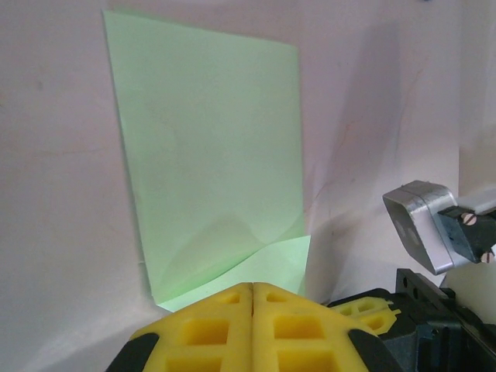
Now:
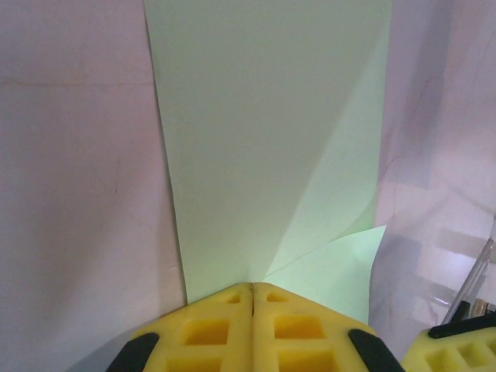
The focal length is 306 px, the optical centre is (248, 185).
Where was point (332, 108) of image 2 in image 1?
[258, 150]
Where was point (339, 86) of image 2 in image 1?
[263, 135]
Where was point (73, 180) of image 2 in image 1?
[79, 203]
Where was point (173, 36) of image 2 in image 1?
[137, 117]
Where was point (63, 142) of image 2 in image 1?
[74, 181]
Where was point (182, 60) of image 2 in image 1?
[144, 130]
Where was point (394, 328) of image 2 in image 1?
hidden
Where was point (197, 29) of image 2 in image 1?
[153, 111]
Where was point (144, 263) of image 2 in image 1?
[123, 256]
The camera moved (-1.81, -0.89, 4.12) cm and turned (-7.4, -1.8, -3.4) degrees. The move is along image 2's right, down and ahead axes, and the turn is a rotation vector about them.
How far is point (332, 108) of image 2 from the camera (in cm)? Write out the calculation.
In image 1: (258, 150)
Lens distortion: small
With the camera's turn undone = (258, 150) rotated by (7.4, 1.8, 3.4) degrees = (271, 110)
Parallax in x = 271 - 332 = -61 px
Pixels from centre = 271 - 248 = 23 px
Depth = (focal length * move right - pixels from centre * move ahead) / parallax = (306 * (-1.81) - 23 * 4.12) / (-61) = (-553.86 - 94.76) / (-61) = -648.62 / (-61) = 10.6 cm
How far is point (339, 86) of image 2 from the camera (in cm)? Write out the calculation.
In image 1: (263, 135)
Lens distortion: small
With the camera's turn undone = (263, 135) rotated by (7.4, 1.8, 3.4) degrees = (277, 94)
Parallax in x = 277 - 339 = -62 px
Pixels from centre = 277 - 248 = 29 px
Depth = (focal length * move right - pixels from centre * move ahead) / parallax = (306 * (-1.81) - 29 * 4.12) / (-62) = (-553.86 - 119.48) / (-62) = -673.34 / (-62) = 10.9 cm
